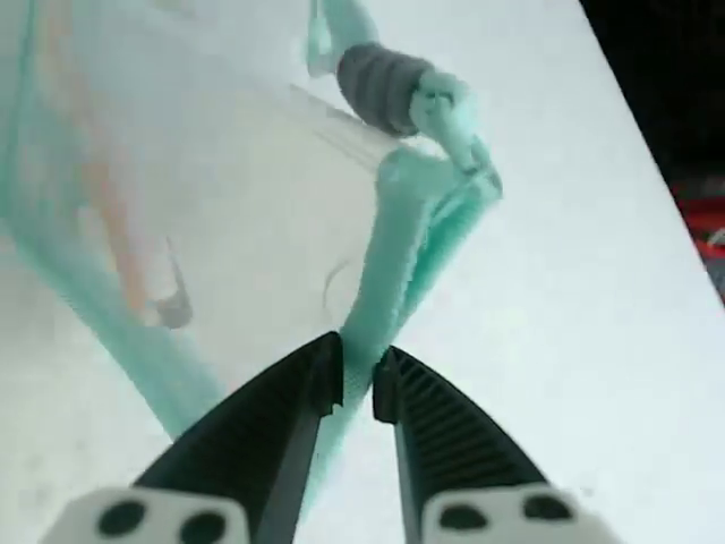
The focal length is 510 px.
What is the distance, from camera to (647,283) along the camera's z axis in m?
0.375

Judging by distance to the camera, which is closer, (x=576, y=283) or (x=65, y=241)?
(x=65, y=241)

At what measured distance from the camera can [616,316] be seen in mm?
367

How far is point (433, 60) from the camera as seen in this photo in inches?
12.10

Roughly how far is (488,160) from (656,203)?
0.142 meters

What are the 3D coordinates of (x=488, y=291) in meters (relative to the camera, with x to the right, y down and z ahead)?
(0.074, 0.013, 0.331)

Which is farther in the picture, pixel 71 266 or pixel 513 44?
pixel 513 44

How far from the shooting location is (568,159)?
344mm

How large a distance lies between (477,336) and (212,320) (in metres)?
0.166

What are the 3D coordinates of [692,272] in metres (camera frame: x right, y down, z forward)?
(0.242, 0.000, 0.390)

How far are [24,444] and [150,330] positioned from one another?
8.2 centimetres

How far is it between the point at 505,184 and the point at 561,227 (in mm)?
52

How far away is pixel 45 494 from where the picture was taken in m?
0.253

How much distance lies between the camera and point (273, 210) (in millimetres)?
268

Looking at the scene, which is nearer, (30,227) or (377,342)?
(377,342)

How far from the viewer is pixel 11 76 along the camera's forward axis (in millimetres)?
237

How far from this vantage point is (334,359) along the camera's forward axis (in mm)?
128

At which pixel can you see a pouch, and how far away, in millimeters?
[228, 194], 258 millimeters
